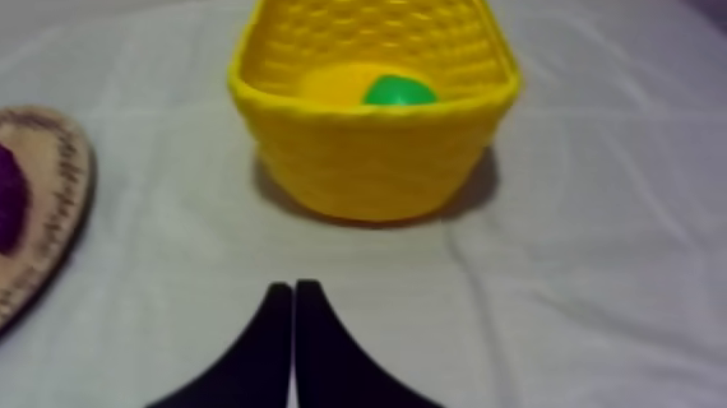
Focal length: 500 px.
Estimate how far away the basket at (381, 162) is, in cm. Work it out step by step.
Actual span ≈ 16.7 cm
Opposite edges: (229, 86), (517, 97)
Span in the image = sqrt((517 - 229)^2 + (97 - 86)^2) = 288 px
Distance = focal length * actual span / span in the image = 500 * 16.7 / 288 = 29.0 cm
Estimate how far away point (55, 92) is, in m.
0.475
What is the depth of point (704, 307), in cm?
26.5
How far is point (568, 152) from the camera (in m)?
0.377
